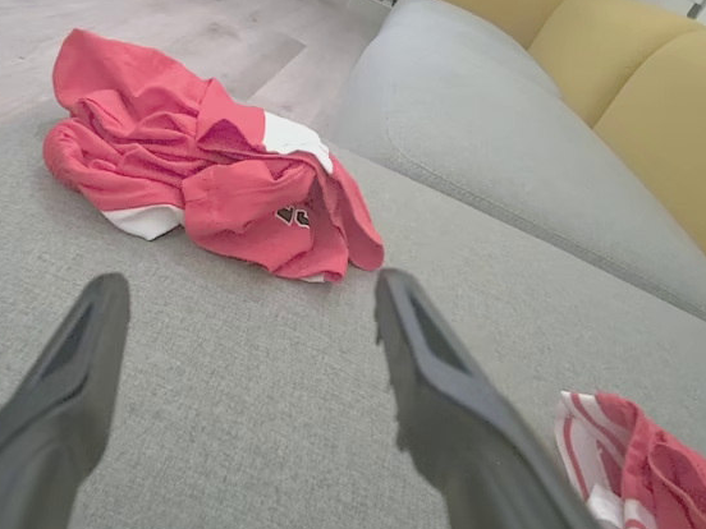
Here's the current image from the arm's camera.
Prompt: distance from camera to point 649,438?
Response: 12.1 in

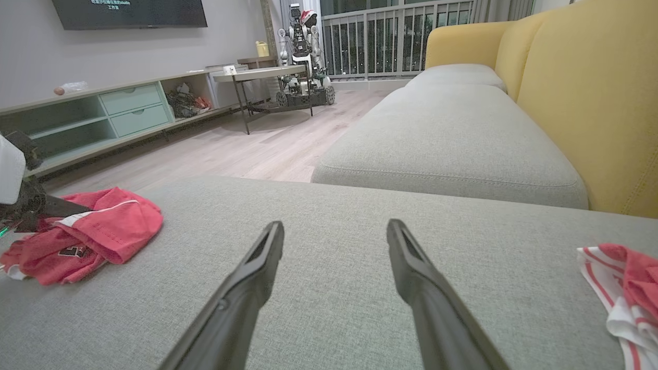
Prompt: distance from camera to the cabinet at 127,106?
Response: 73.8 in

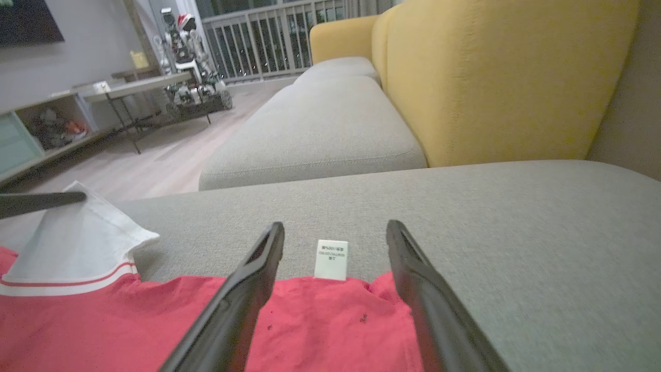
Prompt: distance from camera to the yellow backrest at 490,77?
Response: 17.2 in

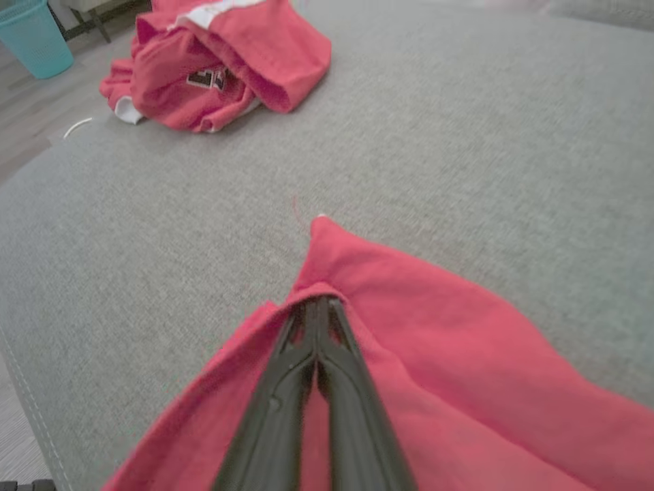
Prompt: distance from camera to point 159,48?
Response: 8.5 in

